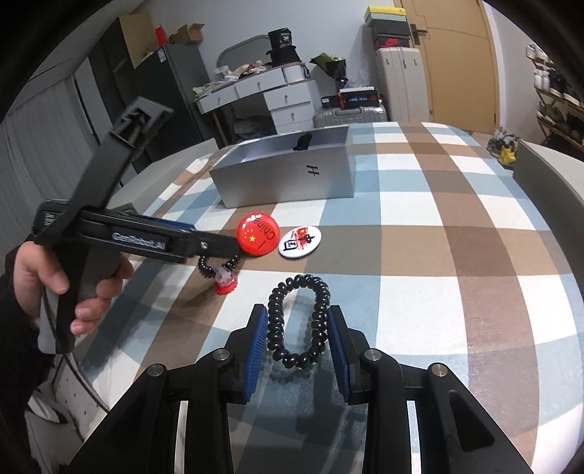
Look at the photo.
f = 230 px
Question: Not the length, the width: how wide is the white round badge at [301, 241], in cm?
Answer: 4.3 cm wide.

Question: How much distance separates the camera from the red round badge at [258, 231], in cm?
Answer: 21.5 cm.

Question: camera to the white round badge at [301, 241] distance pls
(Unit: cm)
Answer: The depth is 20.7 cm.

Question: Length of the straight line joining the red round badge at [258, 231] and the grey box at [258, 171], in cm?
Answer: Estimated: 8.6 cm.

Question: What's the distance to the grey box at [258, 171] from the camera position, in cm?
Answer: I'd estimate 25.5 cm.

